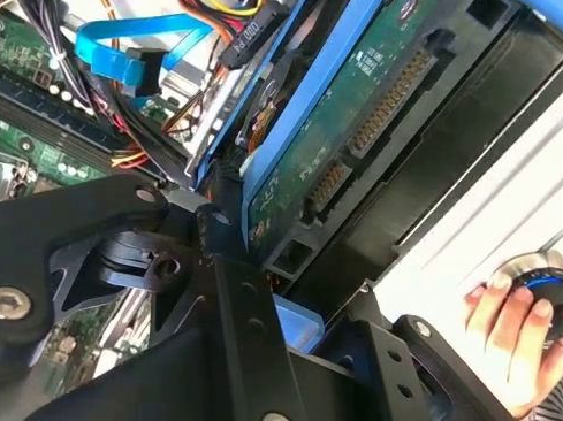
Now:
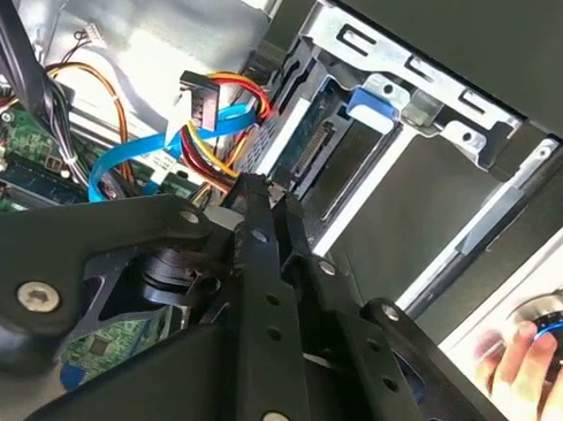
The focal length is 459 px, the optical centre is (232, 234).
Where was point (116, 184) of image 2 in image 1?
[106, 90]
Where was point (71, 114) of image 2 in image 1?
[63, 29]
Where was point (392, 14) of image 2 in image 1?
out of view
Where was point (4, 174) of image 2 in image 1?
out of view
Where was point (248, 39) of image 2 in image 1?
out of view
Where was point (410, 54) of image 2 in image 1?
out of view
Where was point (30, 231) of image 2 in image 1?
on the gripper
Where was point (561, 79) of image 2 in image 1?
out of view
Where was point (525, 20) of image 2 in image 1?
out of view
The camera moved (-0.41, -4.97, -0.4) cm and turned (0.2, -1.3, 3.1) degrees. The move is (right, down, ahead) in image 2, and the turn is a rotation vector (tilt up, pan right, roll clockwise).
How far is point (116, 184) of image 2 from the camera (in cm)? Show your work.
In image 1: (106, 90)
Lens distortion: small
Without the rotation = (106, 90) rotated by (-0.2, 1.3, -3.1) degrees = (110, 99)
Parallax in y = 99 − 184 = -85 px
Pixels from centre = 99 − 234 = -135 px
Depth = (focal length × move down − pixels from centre × move ahead) / parallax = (459 × (-4.97) − (-135) × (-0.4)) / (-85) = (-2281.23 − 54) / (-85) = -2335.23 / (-85) = 27.5 cm
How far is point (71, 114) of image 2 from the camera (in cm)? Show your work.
In image 1: (63, 29)
Lens distortion: small
Without the rotation = (63, 29) rotated by (-0.2, 1.3, -3.1) degrees = (64, 42)
Parallax in y = 42 − 114 = -72 px
Pixels from centre = 42 − 234 = -192 px
Depth = (focal length × move down − pixels from centre × move ahead) / parallax = (459 × (-4.97) − (-192) × (-0.4)) / (-72) = (-2281.23 − 76.8) / (-72) = -2358.03 / (-72) = 32.8 cm
